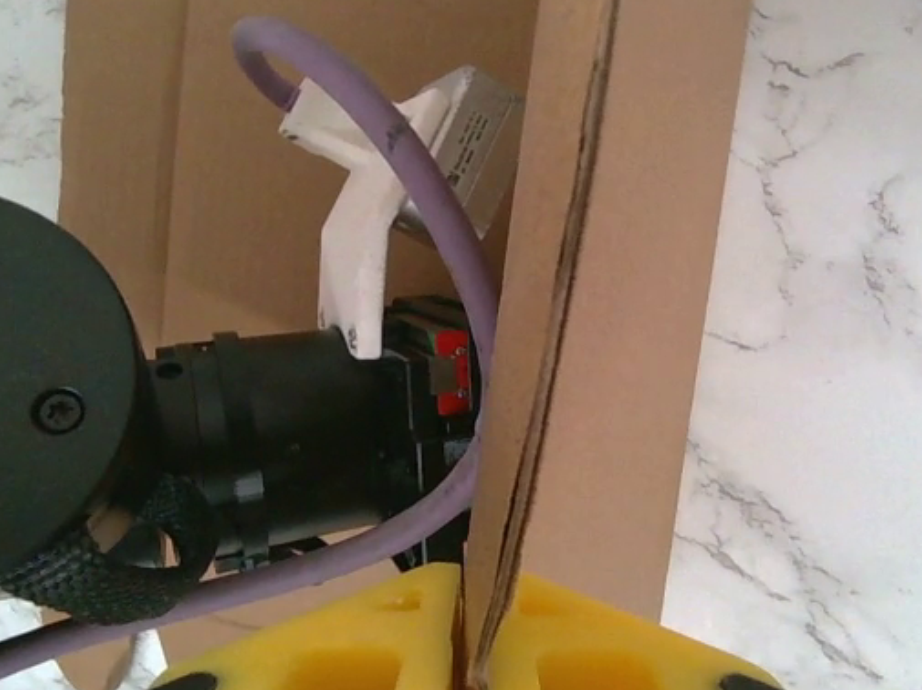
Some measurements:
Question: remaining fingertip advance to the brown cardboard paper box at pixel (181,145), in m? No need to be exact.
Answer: About 0.22m along the axis.

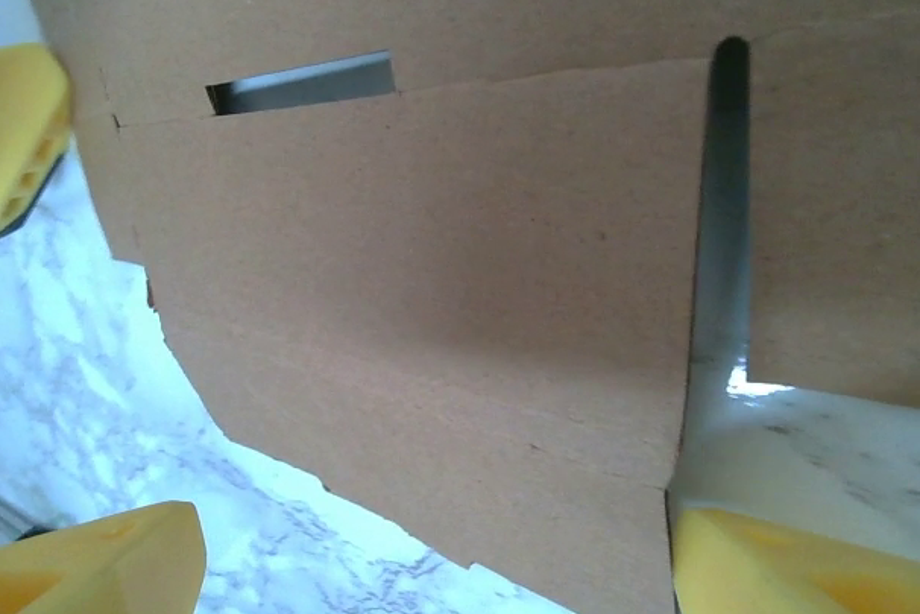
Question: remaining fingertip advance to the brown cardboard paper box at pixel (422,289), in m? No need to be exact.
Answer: About 0.04m along the axis.

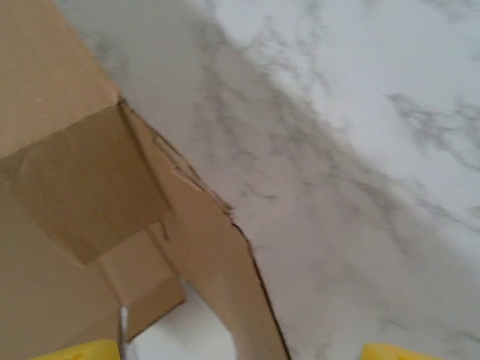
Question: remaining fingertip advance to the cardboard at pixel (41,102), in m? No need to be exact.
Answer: About 0.06m along the axis.

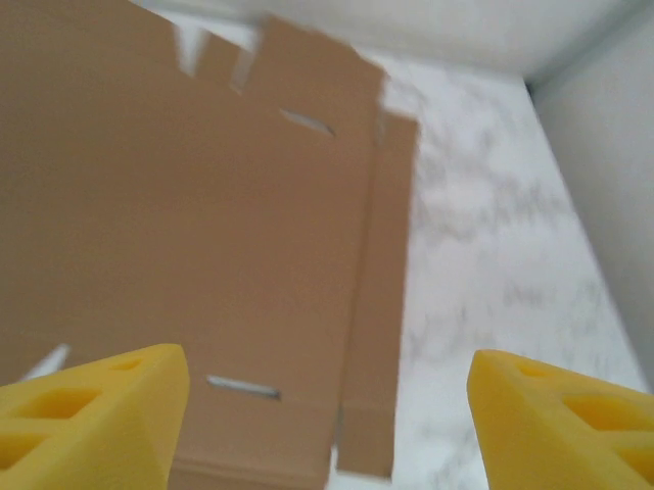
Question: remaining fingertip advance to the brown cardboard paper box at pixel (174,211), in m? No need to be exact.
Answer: About 0.24m along the axis.

